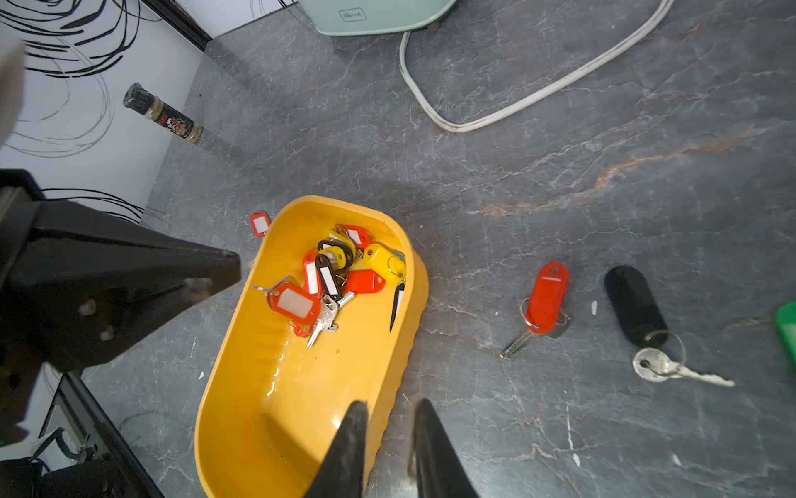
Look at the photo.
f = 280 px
Along the gripper's pointing direction, how far is the fingertip plane from the red-tagged key @ x=543, y=312?

3.5 in.

The gripper tips — how far from the round-headed black-tagged key @ x=639, y=317?

6.8 in.

Please report the left/right offset of the red-tagged key @ x=543, y=312 from the gripper.

4.1 in right.

